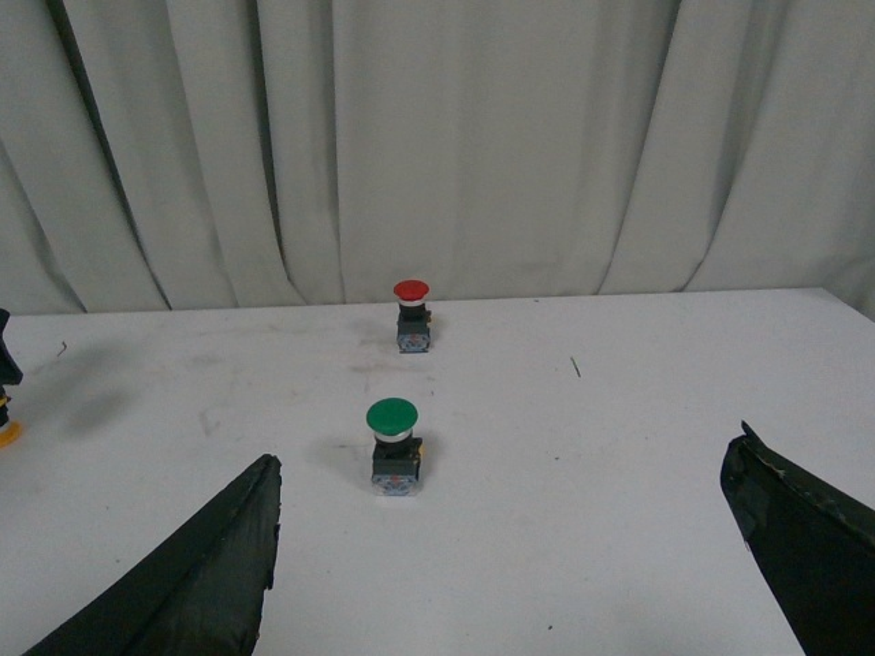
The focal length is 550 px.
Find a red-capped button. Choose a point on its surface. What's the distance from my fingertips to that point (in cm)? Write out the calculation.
Where the fingertips would meet: pixel (481, 456), depth ≈ 10.0 cm
Red-capped button: pixel (408, 290), depth ≈ 57.8 cm
Forward = object depth - fingertip depth = 57.8 - 10.0 = 47.8 cm
Right of the fingertips ≈ -4.0 cm
Down from the fingertips ≈ -6.9 cm
Total distance = √(forward² + right² + down²) = √(47.8² + (-4.0)² + (-6.9)²) = 48.5 cm
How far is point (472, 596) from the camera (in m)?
0.354
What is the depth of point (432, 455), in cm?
46.8
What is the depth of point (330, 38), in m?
0.528
